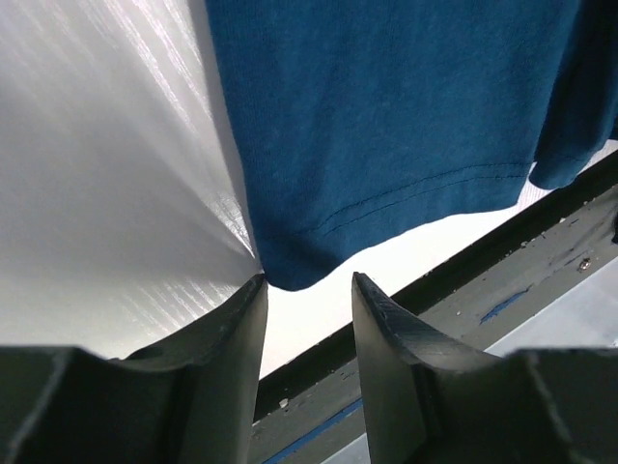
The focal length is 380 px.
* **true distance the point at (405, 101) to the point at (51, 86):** 102 mm
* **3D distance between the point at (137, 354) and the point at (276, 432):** 191 mm
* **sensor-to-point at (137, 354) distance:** 72 mm
